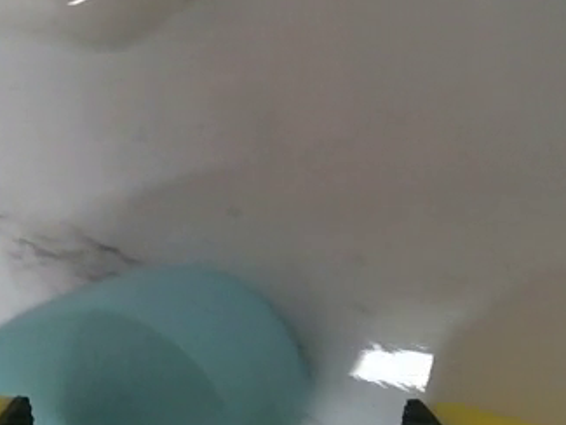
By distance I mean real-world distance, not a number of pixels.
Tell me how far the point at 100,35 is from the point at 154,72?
0.040 feet

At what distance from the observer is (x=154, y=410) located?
0.10m

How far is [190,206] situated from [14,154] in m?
0.04

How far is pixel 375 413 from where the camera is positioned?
107mm

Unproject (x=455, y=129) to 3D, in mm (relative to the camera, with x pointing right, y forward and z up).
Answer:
(22, 89, 11)

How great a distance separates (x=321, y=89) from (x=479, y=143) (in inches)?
0.87

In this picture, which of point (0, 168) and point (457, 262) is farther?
point (0, 168)

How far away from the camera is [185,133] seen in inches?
4.20

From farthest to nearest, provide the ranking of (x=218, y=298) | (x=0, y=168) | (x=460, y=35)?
1. (x=0, y=168)
2. (x=218, y=298)
3. (x=460, y=35)

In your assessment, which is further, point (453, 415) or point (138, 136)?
point (138, 136)

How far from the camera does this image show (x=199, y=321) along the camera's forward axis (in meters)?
0.10

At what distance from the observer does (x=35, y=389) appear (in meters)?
0.10

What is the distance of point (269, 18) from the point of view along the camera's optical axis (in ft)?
0.31

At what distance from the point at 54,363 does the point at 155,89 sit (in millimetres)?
44

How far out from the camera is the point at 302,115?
0.319ft

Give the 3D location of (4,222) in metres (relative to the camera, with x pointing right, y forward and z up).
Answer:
(-0.056, 0.132, -0.002)

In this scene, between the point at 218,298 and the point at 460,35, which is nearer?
the point at 460,35

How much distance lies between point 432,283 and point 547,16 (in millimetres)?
38

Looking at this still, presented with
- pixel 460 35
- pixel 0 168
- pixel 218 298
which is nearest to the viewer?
pixel 460 35

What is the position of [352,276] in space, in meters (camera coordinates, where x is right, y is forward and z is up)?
(0.010, 0.102, -0.009)

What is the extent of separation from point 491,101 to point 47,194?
0.08 metres

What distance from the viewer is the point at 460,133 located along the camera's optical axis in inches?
3.49

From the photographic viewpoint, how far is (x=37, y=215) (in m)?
0.13
